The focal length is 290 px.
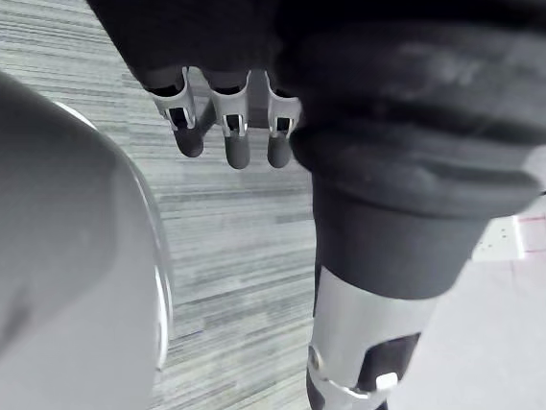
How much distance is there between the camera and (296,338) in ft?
2.31

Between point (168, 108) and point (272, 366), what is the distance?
65.7 centimetres

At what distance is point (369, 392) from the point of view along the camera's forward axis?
9.1cm

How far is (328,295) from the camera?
7.3 cm

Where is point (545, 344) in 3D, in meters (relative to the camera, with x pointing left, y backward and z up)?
(-0.480, -0.480, -0.245)

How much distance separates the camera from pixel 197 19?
64mm

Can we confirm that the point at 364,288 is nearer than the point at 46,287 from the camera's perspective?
Yes

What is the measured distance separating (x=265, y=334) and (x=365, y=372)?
0.63 metres

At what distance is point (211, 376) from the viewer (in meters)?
0.59

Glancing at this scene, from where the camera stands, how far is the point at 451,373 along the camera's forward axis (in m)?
0.63

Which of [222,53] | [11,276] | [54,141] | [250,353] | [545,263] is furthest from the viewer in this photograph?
[250,353]

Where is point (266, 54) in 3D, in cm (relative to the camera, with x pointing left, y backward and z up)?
(0.1, -6.3, 3.2)

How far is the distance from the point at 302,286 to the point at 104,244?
640 mm

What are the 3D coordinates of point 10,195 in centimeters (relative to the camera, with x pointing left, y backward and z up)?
(9.5, -11.1, 0.3)

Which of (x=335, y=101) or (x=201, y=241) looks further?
(x=201, y=241)

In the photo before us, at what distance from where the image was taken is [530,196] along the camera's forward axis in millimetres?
58

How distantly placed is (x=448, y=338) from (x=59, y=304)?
74.2cm

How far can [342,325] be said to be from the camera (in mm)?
75

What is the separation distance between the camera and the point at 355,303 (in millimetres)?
70

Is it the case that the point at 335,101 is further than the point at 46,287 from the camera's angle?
No

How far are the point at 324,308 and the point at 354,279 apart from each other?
0.050ft

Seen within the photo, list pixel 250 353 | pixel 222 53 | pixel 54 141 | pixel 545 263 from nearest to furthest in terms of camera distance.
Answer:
pixel 222 53, pixel 54 141, pixel 545 263, pixel 250 353

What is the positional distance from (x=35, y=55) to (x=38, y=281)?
606 millimetres
